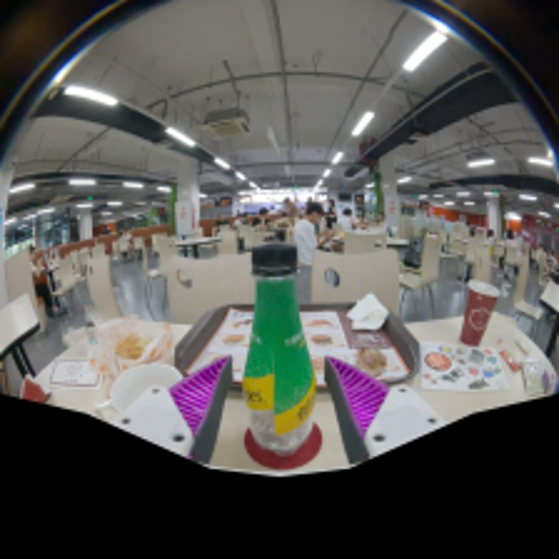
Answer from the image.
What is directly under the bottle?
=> A round, dark red coaster-like disc is under the bottle.
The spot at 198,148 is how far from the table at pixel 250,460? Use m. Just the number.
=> 5.79
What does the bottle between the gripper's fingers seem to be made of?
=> It seems to be made of plastic.
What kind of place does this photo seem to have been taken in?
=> It looks like a large indoor cafeteria or food court with many tables and chairs.
